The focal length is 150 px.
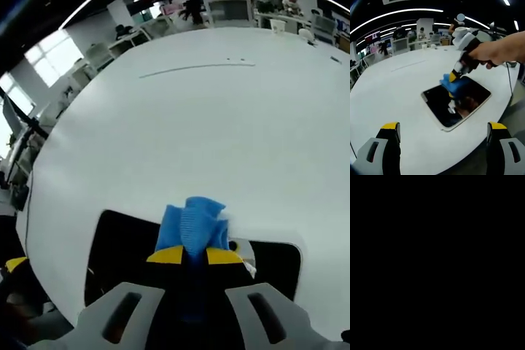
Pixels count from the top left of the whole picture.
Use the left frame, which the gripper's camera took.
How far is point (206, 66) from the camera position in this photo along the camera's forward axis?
28.6 centimetres

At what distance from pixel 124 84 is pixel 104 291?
1.575ft

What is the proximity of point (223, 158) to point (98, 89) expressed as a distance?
1.838ft

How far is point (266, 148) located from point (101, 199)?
8.90 inches

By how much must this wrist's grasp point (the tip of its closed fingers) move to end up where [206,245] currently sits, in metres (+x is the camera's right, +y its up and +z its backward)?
(0.003, 0.006, 0.021)

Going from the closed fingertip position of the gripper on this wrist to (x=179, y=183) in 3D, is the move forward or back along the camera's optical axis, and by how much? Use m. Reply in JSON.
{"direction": "forward", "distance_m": 0.046}

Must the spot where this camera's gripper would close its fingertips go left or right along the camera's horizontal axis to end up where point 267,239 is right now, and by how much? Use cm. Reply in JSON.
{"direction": "right", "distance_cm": 6.3}

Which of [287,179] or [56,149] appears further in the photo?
[56,149]

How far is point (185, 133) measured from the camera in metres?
0.203

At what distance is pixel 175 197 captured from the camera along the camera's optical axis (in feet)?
0.543

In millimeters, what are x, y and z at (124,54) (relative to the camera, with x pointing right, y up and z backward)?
(-332, 762, -713)

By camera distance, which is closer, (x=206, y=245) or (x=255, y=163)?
(x=206, y=245)

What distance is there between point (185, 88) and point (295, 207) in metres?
0.264

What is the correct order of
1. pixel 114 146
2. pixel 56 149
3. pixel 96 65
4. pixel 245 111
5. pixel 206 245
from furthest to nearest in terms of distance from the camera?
pixel 96 65 > pixel 56 149 > pixel 114 146 > pixel 245 111 > pixel 206 245

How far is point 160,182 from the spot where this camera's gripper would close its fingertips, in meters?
0.083

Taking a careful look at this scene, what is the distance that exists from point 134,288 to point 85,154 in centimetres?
28.7

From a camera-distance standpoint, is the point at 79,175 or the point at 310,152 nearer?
the point at 310,152

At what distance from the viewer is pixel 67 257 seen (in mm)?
179

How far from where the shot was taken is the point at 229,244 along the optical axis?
0.118 m

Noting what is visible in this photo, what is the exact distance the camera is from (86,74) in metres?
3.111

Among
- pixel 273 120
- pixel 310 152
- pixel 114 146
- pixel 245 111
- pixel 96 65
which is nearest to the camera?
pixel 310 152

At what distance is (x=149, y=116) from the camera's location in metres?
0.249

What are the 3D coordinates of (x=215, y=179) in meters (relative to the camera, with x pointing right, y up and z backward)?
(0.043, -0.004, -0.159)

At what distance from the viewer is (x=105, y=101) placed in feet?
1.187

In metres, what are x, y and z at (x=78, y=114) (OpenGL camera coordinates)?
(-0.327, 0.202, -0.414)

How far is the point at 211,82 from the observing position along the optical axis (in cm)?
24.4

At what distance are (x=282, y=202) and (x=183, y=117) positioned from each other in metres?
0.175
